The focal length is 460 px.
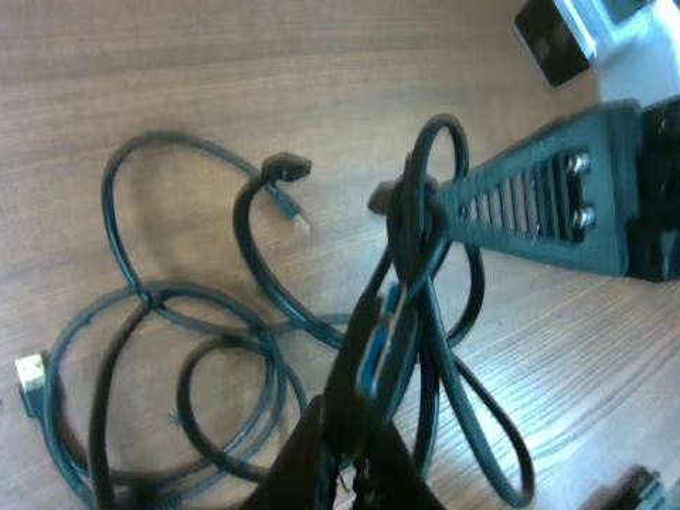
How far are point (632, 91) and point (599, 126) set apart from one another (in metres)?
0.042

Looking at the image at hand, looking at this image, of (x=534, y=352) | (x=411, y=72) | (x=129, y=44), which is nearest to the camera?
(x=129, y=44)

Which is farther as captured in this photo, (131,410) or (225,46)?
(225,46)

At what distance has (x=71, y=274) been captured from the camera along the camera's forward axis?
10.20 inches

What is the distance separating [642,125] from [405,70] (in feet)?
0.803

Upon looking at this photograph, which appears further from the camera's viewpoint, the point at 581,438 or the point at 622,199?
the point at 581,438

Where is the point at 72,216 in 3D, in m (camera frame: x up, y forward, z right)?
(0.022, 0.261, -0.151)

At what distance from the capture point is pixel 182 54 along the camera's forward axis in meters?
0.295

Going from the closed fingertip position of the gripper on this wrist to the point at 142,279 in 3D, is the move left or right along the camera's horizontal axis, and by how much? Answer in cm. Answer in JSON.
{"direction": "left", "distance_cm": 11.9}

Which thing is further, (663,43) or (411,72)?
(411,72)

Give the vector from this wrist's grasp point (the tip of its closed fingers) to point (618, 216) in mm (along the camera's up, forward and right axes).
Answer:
(49, 74, 104)

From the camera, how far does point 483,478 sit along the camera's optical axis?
1.308 feet

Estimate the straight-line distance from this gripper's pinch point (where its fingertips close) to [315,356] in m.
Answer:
0.236

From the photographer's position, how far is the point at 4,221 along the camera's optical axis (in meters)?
0.246

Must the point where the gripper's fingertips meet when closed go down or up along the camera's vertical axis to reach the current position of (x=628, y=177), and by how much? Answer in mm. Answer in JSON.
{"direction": "up", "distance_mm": 63}

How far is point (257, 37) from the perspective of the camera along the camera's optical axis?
12.61 inches

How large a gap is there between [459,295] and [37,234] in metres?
0.309

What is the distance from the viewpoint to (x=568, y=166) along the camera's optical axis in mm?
175

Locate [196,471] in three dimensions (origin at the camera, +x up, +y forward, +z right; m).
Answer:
(-0.134, 0.285, -0.089)

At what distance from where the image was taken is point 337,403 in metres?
0.088

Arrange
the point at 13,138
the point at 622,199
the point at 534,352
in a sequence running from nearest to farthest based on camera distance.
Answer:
1. the point at 622,199
2. the point at 13,138
3. the point at 534,352

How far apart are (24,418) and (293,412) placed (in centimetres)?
15.6

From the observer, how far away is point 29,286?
24.9cm

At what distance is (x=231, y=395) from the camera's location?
11.72 inches

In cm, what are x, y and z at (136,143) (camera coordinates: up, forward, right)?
(6.7, 27.9, -12.2)

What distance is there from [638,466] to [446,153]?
1.411 ft

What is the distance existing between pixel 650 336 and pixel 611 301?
0.092 m
